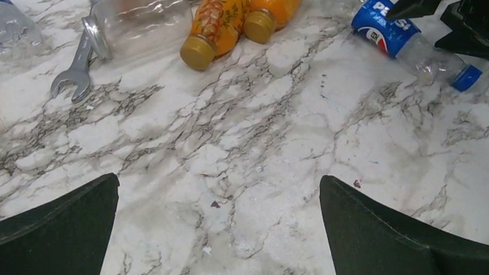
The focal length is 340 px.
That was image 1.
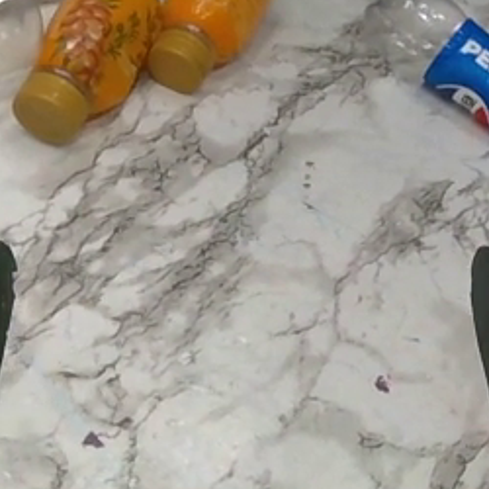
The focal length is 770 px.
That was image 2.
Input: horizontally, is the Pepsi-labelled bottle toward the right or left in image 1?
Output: Left
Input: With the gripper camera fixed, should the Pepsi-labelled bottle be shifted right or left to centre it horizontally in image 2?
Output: Left
